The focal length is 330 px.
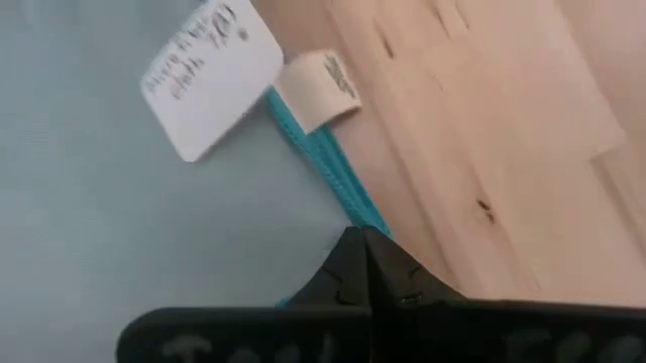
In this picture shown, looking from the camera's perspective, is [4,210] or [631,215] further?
[631,215]

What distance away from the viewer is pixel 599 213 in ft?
0.431

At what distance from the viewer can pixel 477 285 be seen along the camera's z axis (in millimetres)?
122

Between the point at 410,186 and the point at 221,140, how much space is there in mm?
71

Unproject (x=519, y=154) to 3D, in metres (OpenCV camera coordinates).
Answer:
(0.078, -0.011, 0.130)

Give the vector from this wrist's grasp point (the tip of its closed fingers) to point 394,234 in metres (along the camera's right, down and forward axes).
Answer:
(0.015, 0.000, 0.011)

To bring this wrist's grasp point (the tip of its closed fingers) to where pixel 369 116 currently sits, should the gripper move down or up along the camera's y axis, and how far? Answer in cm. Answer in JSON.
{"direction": "up", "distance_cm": 4.4}

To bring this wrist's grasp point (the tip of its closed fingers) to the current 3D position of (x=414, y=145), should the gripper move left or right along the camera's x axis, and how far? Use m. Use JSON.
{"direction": "right", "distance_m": 0.024}

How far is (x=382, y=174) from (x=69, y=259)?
0.359 ft

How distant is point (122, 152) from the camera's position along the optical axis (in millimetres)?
111

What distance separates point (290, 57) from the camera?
0.402 ft

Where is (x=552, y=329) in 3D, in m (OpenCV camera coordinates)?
(0.025, 0.016, 0.035)

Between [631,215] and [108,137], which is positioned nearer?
[108,137]

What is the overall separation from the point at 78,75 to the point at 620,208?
21.3 centimetres

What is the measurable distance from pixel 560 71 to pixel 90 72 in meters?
0.183

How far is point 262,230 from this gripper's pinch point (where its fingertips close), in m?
0.032

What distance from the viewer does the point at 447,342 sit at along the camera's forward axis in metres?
0.044

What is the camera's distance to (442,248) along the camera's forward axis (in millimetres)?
122

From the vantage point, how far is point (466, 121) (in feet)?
0.422

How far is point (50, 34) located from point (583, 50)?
20.8 centimetres

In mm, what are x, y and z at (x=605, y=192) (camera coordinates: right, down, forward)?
(115, 4, 133)

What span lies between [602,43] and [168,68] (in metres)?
0.177

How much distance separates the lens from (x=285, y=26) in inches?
4.87

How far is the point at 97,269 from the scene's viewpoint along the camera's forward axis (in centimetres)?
10.6

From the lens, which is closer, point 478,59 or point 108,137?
point 108,137
